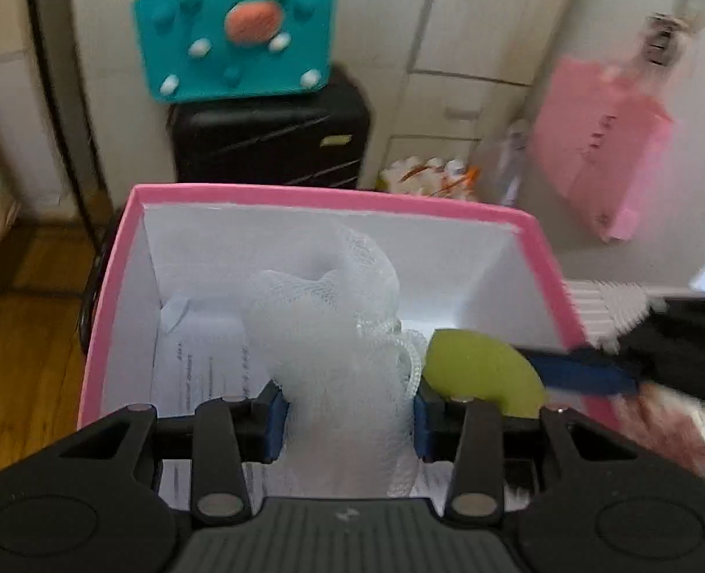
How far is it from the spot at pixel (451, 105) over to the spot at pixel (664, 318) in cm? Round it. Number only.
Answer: 97
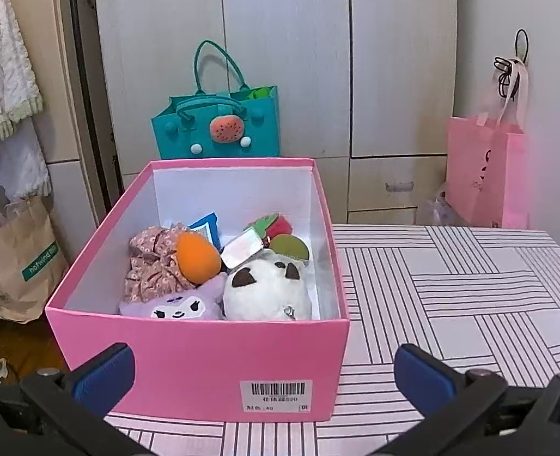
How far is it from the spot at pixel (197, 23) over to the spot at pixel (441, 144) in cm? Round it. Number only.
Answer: 84
